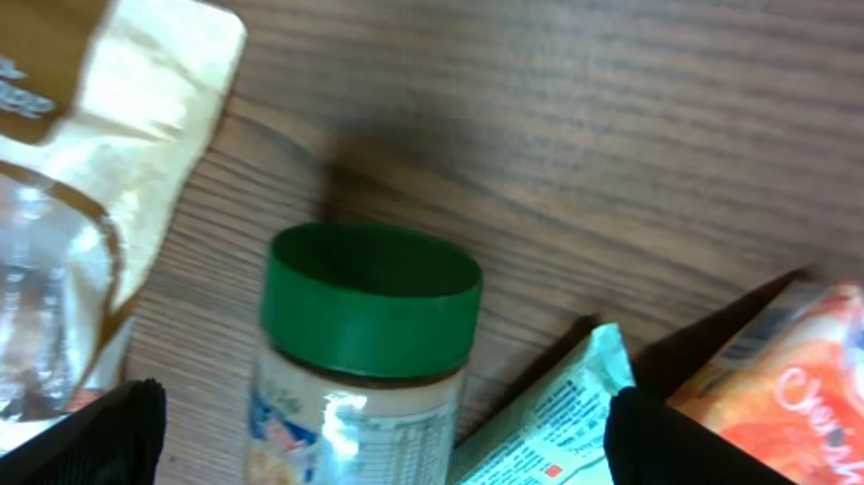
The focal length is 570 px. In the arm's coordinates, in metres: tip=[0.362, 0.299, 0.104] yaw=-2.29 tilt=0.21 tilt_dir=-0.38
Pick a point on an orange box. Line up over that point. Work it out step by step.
Orange box: at (812, 393)
Spot straight below the gripper: (401, 304)
Gap right in the picture ≈ 0.120 m
Gap up in the picture ≈ -0.034 m
Picture right, in the arm's axes = (cos(yaw), sin(yaw)) = (cos(-2.29), sin(-2.29)) = (-0.659, -0.752)
Picture up, in the arm's axes = (-sin(yaw), cos(yaw)) = (0.752, -0.659)
Move = gap right · picture right + gap up · picture up = 0.120 · (-0.659, -0.752) + (-0.034) · (0.752, -0.659) = (-0.105, -0.068) m
Target = tip + move = (0.362, 0.299) + (-0.105, -0.068) = (0.257, 0.231) m
Distance to move = √((-0.105)² + (-0.068)²) = 0.125 m
Lined up already (within 0.02 m)? 0.125 ≥ 0.02, so no
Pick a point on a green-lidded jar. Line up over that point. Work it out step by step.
Green-lidded jar: at (371, 296)
Spot straight below the gripper: (401, 304)
Gap right in the picture ≈ -0.008 m
Gap up in the picture ≈ 0.003 m
Picture right, in the arm's axes = (cos(yaw), sin(yaw)) = (cos(-2.29), sin(-2.29)) = (-0.659, -0.752)
Picture up, in the arm's axes = (-sin(yaw), cos(yaw)) = (0.752, -0.659)
Move = gap right · picture right + gap up · picture up = -0.008 · (-0.659, -0.752) + 0.003 · (0.752, -0.659) = (0.008, 0.004) m
Target = tip + move = (0.362, 0.299) + (0.008, 0.004) = (0.370, 0.303) m
Distance to move = √(0.008² + 0.004²) = 0.009 m
Lined up already (within 0.02 m)? 0.009 < 0.02, so yes
